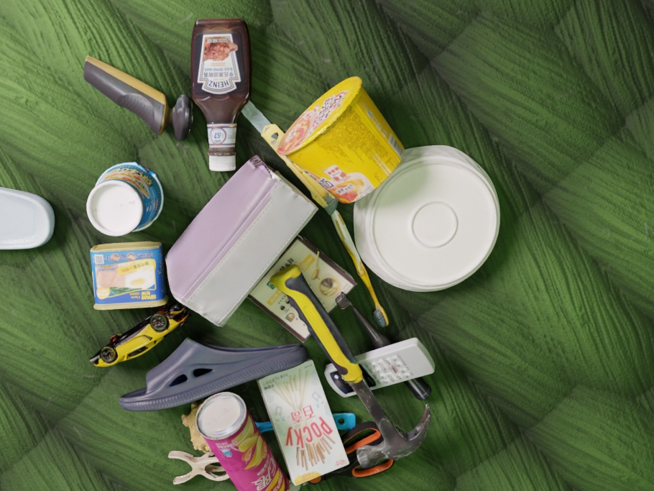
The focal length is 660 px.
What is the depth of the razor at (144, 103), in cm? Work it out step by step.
Edges: (83, 78), (193, 121)
Physical span parallel to the image plane ≈ 15.6 cm
Span in the image = √((193 - 83)² + (121 - 78)²) = 118 px
Depth = focal length · physical span / span in the image = 660 · 15.6 / 118 = 87.3 cm
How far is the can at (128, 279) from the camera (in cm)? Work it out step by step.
Edges: (91, 275), (164, 275)
Physical span parallel to the image plane ≈ 10.1 cm
Span in the image = 164 - 91 = 73 px
Depth = focal length · physical span / span in the image = 660 · 10.1 / 73 = 91.3 cm
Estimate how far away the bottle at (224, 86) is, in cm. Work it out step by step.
Edges: (220, 18), (220, 171)
Physical span parallel to the image plane ≈ 20.3 cm
Span in the image = 171 - 18 = 153 px
Depth = focal length · physical span / span in the image = 660 · 20.3 / 153 = 87.6 cm
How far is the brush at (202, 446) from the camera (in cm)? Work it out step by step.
Edges: (181, 415), (353, 427)
Physical span parallel to the image plane ≈ 25.2 cm
Span in the image = √((353 - 181)² + (427 - 415)²) = 172 px
Depth = focal length · physical span / span in the image = 660 · 25.2 / 172 = 96.7 cm
